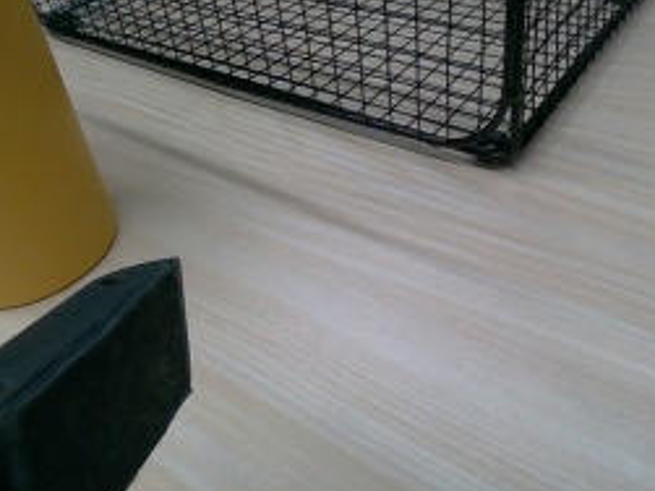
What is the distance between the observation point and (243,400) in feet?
0.542

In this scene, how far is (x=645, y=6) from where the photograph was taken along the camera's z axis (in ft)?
1.008

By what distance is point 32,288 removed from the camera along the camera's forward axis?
20.1 cm

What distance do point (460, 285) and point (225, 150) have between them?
12.7cm

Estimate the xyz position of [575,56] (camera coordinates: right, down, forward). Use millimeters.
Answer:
(125, -95, 269)

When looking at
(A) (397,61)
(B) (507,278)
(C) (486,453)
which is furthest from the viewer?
(A) (397,61)

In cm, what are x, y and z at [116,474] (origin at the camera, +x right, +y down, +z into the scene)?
(-2.6, 2.8, 7.5)

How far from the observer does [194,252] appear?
212 millimetres

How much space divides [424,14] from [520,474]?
268 mm

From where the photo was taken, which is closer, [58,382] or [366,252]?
[58,382]

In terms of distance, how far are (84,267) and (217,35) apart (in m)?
0.182

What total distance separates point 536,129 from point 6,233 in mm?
193

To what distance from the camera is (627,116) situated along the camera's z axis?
234mm

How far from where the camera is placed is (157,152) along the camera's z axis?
10.32 inches

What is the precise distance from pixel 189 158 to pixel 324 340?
4.72 inches

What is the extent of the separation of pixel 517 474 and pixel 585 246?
0.279 feet

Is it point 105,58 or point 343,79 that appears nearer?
point 343,79

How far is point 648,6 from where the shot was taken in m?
0.307

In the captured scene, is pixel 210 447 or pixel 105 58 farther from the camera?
pixel 105 58

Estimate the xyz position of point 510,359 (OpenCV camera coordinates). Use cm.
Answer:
(5.3, 3.3, 16.0)

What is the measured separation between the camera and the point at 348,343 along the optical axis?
0.568 feet

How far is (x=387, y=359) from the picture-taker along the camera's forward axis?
167 millimetres

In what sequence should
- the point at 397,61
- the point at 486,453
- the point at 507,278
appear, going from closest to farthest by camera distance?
the point at 486,453 → the point at 507,278 → the point at 397,61
